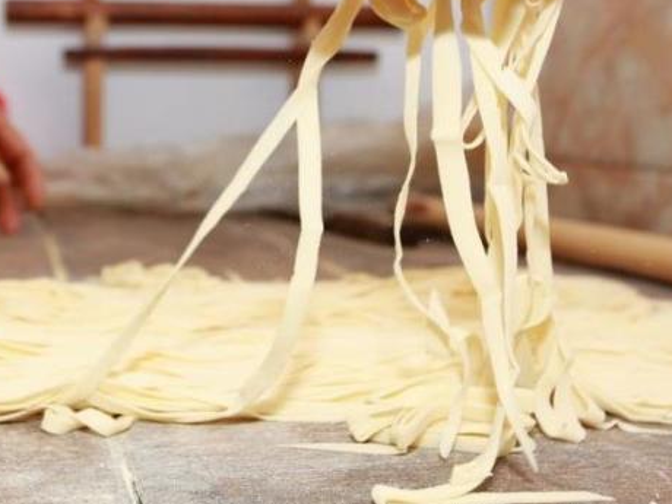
### What is the direct line distance between the wooden rack at <170, 15> and the spot at <32, 409>? Give it in meters. Number only.
0.86

### What's the distance from my viewpoint to the wooden rack at <170, 15>? Give it in meters. Number only.
1.51

### I want to know how far the wooden slat at <176, 12> is from the camera. Give it in meters. Number only.
1.51

### When you look at this photo, can you tell me which of the two, the spot at <32, 409> or the spot at <111, 9>, is positioned farther away from the camera that took it?
spot at <111, 9>

### Compared with the spot at <82, 101>, is the spot at <498, 116> farther from the camera?
no

### Let me check the distance from the spot at <111, 9> to the wooden slat at <176, 12>. Give it in meters. Number only.
0.06

### What is the distance between the spot at <82, 101> and the spot at <498, 116>, measured point to point? Give it in meters. Number only.
0.89

